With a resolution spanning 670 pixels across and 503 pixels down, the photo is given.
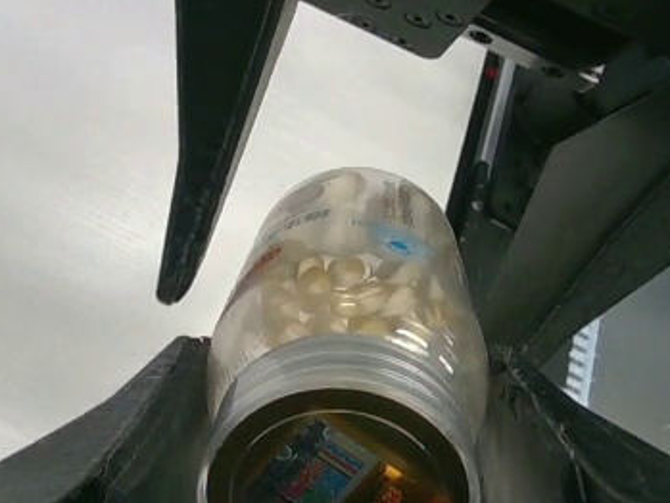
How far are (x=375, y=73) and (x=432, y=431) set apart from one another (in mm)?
459

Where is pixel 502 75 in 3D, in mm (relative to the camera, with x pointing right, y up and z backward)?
(130, 137, -585)

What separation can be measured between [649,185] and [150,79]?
379 millimetres

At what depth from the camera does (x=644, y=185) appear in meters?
0.13

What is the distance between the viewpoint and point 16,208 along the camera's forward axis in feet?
1.32

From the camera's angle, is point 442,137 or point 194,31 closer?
point 194,31

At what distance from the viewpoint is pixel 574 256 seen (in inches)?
5.89

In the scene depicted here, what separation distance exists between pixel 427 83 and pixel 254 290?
451 mm

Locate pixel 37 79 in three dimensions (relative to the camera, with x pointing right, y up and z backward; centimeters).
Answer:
(-16.7, 9.6, -42.9)

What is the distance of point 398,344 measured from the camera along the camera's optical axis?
0.11m

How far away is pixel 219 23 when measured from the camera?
0.12 metres

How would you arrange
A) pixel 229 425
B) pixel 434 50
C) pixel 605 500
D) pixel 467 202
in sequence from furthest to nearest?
pixel 467 202
pixel 434 50
pixel 229 425
pixel 605 500

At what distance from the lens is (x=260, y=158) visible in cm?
47.5

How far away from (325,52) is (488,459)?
0.43m

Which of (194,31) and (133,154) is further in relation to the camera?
(133,154)

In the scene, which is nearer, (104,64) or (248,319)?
(248,319)

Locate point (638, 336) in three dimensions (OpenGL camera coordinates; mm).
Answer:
(232, -65, -566)

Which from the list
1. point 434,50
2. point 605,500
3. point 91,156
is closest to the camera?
point 605,500

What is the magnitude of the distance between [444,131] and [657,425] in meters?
0.27

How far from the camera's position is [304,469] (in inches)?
4.13

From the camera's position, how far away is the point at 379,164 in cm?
51.4

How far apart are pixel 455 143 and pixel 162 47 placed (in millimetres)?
215

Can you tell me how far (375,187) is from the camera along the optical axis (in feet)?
0.52
